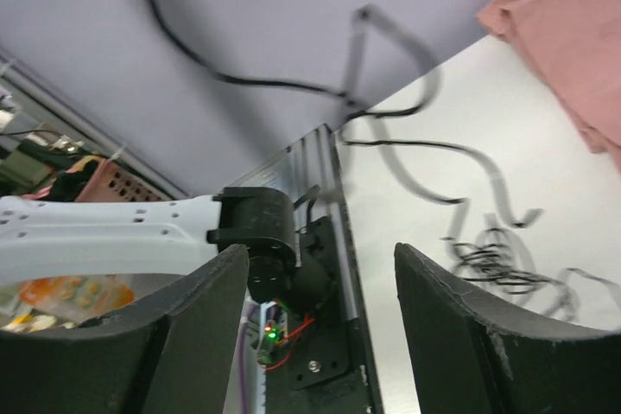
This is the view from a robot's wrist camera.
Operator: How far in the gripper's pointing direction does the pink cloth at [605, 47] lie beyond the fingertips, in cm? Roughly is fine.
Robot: 26 cm.
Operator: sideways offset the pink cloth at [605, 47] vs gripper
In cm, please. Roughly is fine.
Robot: Right by 27 cm.
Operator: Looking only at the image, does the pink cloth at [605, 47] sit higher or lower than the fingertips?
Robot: Higher.
